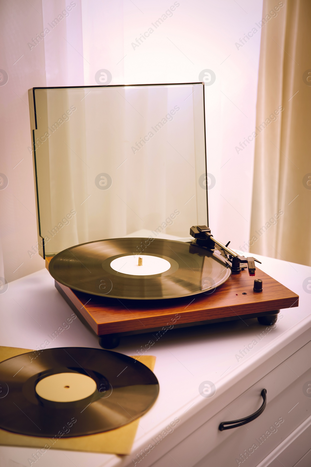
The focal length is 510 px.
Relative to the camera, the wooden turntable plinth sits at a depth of 79 centimetres.
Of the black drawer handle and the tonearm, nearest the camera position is the black drawer handle.
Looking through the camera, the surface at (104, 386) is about 68 centimetres away.
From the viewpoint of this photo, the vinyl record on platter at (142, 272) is 89 centimetres away.
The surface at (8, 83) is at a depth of 110 centimetres.
